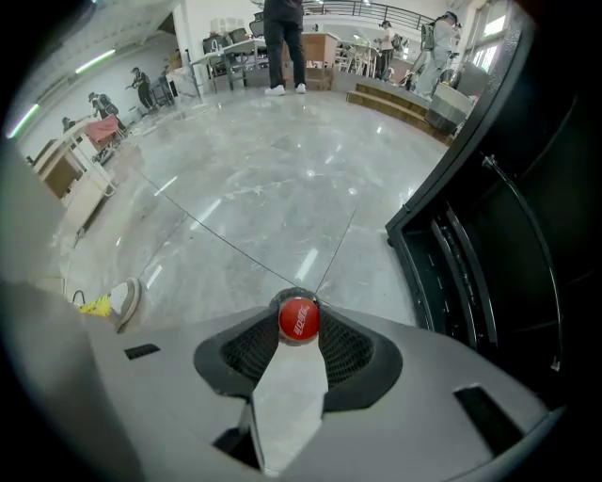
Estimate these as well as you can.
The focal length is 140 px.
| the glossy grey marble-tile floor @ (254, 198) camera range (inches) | 15.4 |
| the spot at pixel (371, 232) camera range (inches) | 13.9 |
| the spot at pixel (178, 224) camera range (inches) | 13.4 |
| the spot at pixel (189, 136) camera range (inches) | 25.1 |
